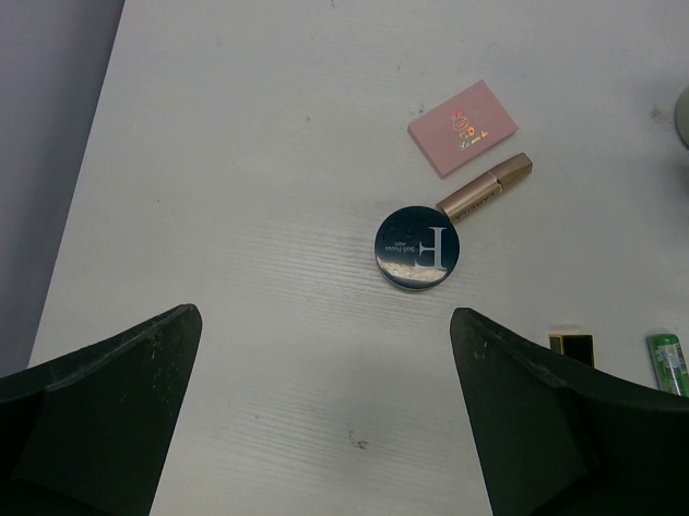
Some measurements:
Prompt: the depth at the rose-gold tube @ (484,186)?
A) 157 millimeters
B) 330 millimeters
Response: B

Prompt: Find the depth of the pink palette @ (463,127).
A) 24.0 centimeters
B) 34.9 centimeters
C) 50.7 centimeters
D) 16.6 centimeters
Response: B

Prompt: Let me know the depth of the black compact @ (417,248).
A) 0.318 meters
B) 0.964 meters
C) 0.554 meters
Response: A

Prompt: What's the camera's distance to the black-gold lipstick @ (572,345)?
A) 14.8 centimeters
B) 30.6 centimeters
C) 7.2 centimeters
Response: B

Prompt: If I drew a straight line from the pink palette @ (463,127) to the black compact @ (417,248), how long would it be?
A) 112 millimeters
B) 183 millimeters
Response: A

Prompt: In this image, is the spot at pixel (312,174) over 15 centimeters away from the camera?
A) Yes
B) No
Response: A

